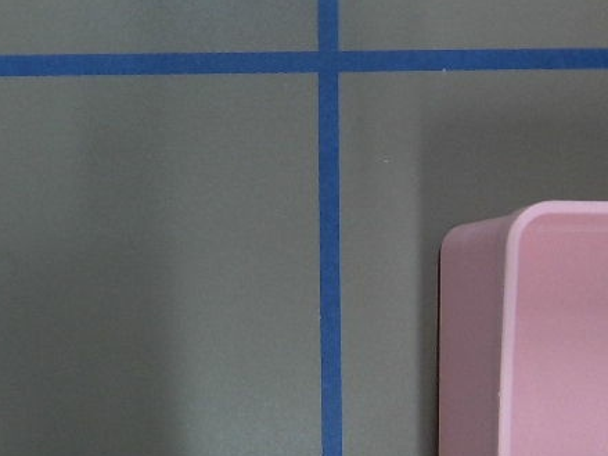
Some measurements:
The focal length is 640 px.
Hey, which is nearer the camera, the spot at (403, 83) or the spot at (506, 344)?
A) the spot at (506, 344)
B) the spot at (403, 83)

A) the spot at (506, 344)

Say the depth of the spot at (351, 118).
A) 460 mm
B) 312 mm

B) 312 mm

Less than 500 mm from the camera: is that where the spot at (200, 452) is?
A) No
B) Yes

B) Yes

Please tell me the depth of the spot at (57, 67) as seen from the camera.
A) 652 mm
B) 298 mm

B) 298 mm

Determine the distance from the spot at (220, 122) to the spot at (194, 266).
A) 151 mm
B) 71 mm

B) 71 mm

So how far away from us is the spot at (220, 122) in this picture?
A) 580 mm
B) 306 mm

B) 306 mm

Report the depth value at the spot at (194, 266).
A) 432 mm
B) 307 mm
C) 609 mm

B) 307 mm

